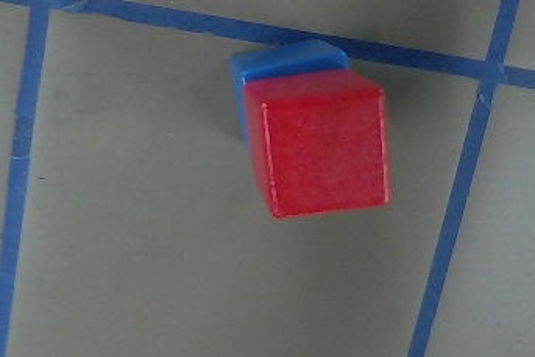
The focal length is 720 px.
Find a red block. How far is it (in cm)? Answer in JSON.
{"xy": [317, 123], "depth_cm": 28.6}
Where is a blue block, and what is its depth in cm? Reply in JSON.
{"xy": [309, 55], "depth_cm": 33.5}
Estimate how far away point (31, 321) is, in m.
0.405
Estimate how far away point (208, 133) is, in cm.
38.5
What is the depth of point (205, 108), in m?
0.381
